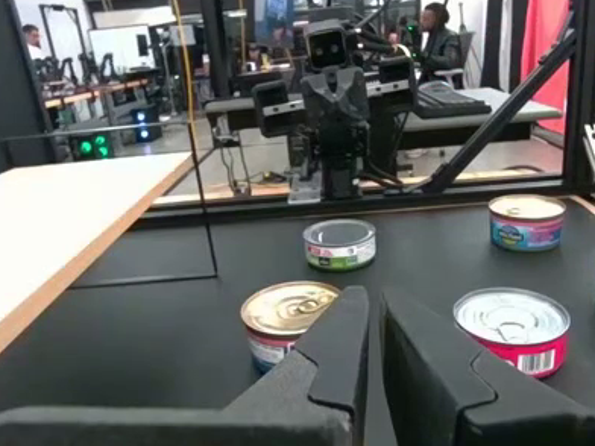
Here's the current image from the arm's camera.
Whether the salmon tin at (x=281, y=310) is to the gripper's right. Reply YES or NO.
NO.

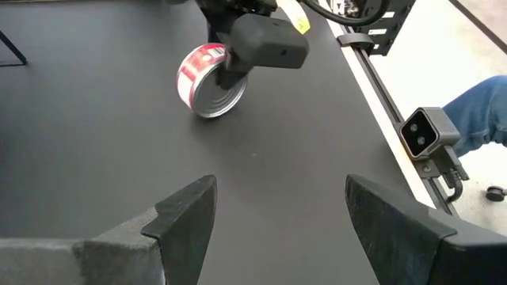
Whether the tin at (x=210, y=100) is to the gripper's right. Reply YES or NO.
NO.

